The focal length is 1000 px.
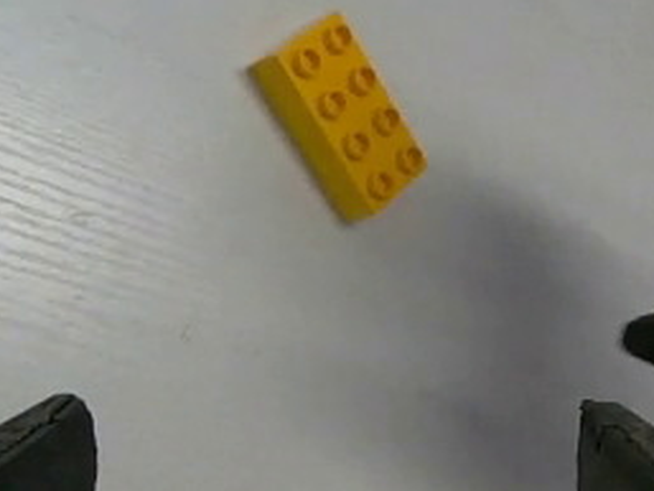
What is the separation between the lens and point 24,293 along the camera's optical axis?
0.962 feet

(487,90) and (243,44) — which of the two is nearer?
(243,44)

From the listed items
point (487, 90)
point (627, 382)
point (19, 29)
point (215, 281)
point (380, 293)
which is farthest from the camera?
point (627, 382)

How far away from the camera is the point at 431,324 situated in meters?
0.38

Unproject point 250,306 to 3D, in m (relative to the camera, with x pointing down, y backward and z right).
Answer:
(0.021, -0.335, -0.025)

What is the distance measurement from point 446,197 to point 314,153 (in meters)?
0.07

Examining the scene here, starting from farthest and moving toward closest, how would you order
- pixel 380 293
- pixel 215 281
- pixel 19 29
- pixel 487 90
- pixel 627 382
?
pixel 627 382 > pixel 487 90 > pixel 380 293 > pixel 215 281 > pixel 19 29

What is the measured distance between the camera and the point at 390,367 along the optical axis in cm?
36.6

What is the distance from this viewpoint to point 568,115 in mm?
431

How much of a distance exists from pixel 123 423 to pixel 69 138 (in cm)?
8.8

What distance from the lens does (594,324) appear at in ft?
1.41

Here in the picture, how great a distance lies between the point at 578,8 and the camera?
0.44 m

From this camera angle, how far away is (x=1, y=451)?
0.12m

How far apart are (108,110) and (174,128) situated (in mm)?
22

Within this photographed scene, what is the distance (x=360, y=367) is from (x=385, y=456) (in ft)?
0.11

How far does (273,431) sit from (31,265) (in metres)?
0.10

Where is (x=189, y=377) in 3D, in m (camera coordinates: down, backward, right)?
(0.043, -0.320, -0.044)

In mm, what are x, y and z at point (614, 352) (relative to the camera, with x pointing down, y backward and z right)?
(47, -436, 127)

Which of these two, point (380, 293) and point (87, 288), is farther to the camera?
point (380, 293)

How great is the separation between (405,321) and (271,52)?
10.9 centimetres

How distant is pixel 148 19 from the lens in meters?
0.32

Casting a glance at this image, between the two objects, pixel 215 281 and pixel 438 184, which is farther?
pixel 438 184

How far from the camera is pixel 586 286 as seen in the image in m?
0.43
